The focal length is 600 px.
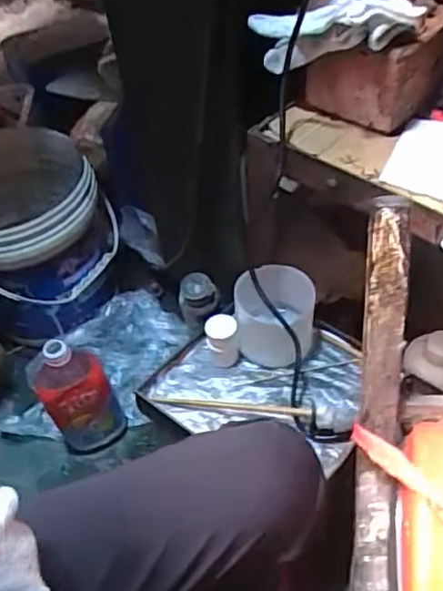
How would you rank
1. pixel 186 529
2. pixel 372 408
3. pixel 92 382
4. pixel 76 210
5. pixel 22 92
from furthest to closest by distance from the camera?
pixel 22 92
pixel 76 210
pixel 92 382
pixel 372 408
pixel 186 529

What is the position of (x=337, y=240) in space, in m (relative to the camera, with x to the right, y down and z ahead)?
(0.199, -0.092, 1.024)

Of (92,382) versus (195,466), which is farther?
(92,382)

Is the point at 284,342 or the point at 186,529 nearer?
the point at 186,529

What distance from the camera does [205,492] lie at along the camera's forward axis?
404 mm

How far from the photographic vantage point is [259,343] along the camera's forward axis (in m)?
0.703

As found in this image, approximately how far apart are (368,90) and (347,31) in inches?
2.18

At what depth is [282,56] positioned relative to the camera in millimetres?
617

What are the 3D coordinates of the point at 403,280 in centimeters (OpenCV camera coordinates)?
(14.6, -1.2, 47.5)

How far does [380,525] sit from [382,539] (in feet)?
0.042

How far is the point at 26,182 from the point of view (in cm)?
111.4

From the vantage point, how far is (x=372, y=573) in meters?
0.502

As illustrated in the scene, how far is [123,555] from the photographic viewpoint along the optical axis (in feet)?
1.313

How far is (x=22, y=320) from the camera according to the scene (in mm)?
1045

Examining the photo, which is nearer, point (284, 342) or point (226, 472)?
point (226, 472)

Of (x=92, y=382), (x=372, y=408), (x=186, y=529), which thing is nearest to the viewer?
(x=186, y=529)

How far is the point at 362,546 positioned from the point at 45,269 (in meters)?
0.658

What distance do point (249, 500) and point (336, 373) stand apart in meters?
0.319

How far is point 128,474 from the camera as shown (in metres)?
0.426

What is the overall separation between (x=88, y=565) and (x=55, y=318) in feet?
2.253

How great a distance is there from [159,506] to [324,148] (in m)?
0.380

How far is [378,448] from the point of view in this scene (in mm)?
520

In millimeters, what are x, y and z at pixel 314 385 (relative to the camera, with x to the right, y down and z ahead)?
(106, 103, 675)
